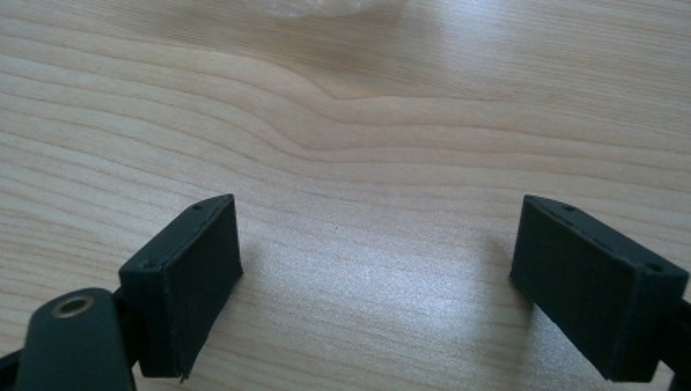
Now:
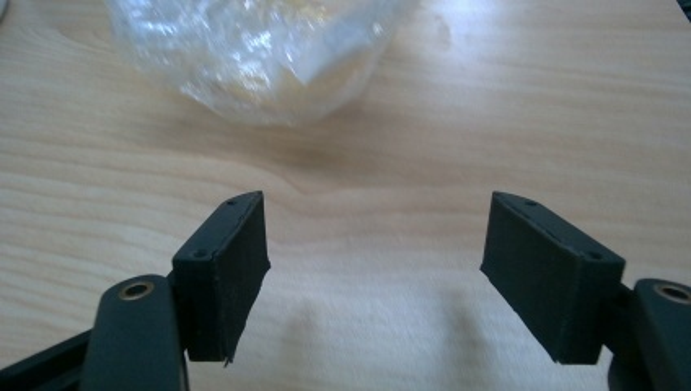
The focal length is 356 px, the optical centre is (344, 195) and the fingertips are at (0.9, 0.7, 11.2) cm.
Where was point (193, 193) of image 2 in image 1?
[203, 87]
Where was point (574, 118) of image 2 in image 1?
[641, 42]
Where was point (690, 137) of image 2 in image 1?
out of view
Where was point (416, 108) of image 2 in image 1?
[462, 17]
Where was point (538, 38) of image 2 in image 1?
out of view
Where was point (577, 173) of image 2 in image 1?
[643, 100]
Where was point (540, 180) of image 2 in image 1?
[601, 104]
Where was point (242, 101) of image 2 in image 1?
out of view
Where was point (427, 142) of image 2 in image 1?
[475, 55]
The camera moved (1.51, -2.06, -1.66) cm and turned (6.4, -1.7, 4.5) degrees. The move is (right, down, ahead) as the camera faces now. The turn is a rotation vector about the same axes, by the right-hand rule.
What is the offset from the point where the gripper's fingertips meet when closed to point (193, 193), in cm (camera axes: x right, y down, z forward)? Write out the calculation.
In image 1: (203, 87)
Lens distortion: small
Corrected for the turn = (203, 87) rotated by (-6.4, 1.7, -4.5) degrees = (212, 141)
Parallax in y = 141 − 193 = -52 px
Pixels from centre = 141 − 195 = -54 px
Depth = (focal length × move down − pixels from centre × move ahead) / parallax = (356 × (-2.06) − (-54) × (-1.66)) / (-52) = (-733.36 − 89.64) / (-52) = -823 / (-52) = 15.8 cm
Right of the camera = (x − centre x) × depth / focal length = (193 − 344) × 15.8 / 356 = -6.7 cm
Down from the camera = (y − centre y) × depth / focal length = (193 − 195) × 15.8 / 356 = -0.1 cm
From the fingertips = (right, down, depth) − fingertips = (-6.7, -0.1, 15.8) − (0.9, 0.7, 11.2) = (-7.6, -0.8, 4.6) cm
Would the fingertips close on that exact spot? no
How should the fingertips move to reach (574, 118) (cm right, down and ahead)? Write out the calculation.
In image 1: (641, 42)
Lens distortion: small
Corrected for the turn = (641, 42) rotated by (-6.4, 1.7, -4.5) degrees = (634, 62)
Parallax in x = 634 − 574 = 60 px
Pixels from centre = 634 − 344 = 290 px
Depth = (focal length × move right − pixels from centre × move ahead) / parallax = (356 × 1.51 − 290 × (-1.66)) / 60 = (537.56 − (-481.4)) / 60 = 1018.96 / 60 = 17.0 cm
Right of the camera = (x − centre x) × depth / focal length = (574 − 344) × 17.0 / 356 = 11.0 cm
Down from the camera = (y − centre y) × depth / focal length = (118 − 195) × 17.0 / 356 = -3.7 cm
From the fingertips = (right, down, depth) − fingertips = (11.0, -3.7, 17.0) − (0.9, 0.7, 11.2) = (10.1, -4.4, 5.8) cm
Would the fingertips close on that exact spot? no
